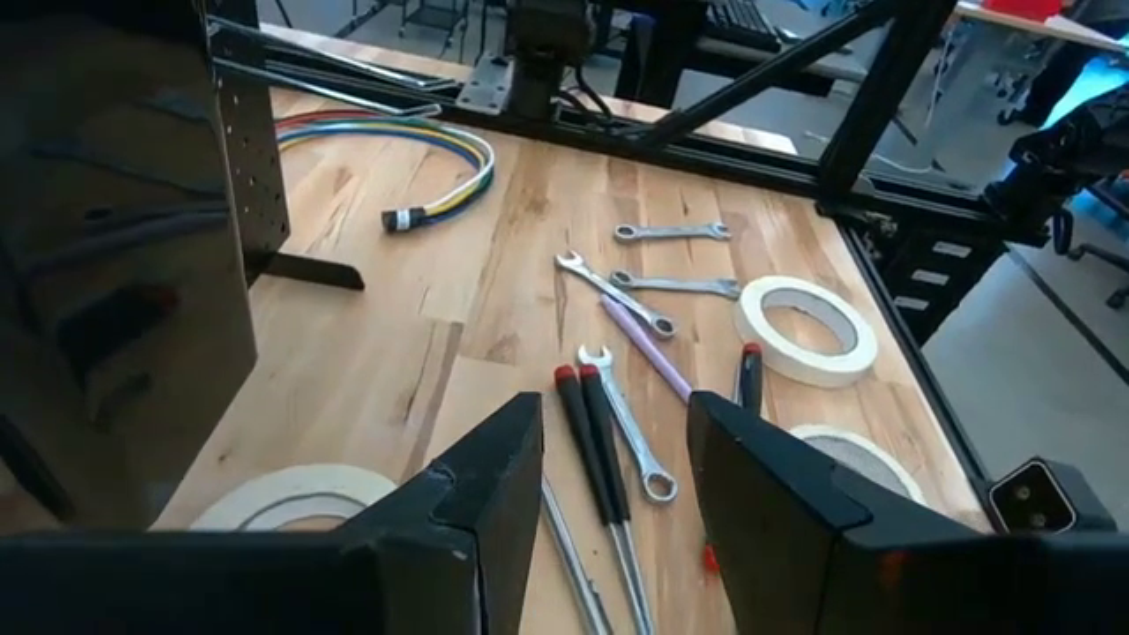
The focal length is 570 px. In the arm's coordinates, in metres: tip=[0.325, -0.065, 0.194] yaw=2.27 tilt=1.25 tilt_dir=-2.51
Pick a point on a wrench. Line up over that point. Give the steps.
Wrench: at (660, 487)
Going straight down, the gripper lands: below the image
Error right in the image ≈ 0.083 m
Error up in the image ≈ 0.129 m
Image right, in the arm's axes = (cos(yaw), sin(yaw)) = (cos(2.27), sin(2.27)) = (-0.644, 0.765)
Image up, in the arm's axes = (-sin(yaw), cos(yaw)) = (-0.765, -0.644)
Move = error right * image right + error up * image up = 0.083 * (-0.644, 0.765) + 0.129 * (-0.765, -0.644) = (-0.152, -0.020) m
Goal = tip + move = (0.325, -0.065) + (-0.152, -0.020) = (0.173, -0.085) m
Distance to move = sqrt((-0.152)^2 + (-0.020)^2) = 0.153 m
Lined up before the move (within 0.02 m)? 0.153 >= 0.02, so no
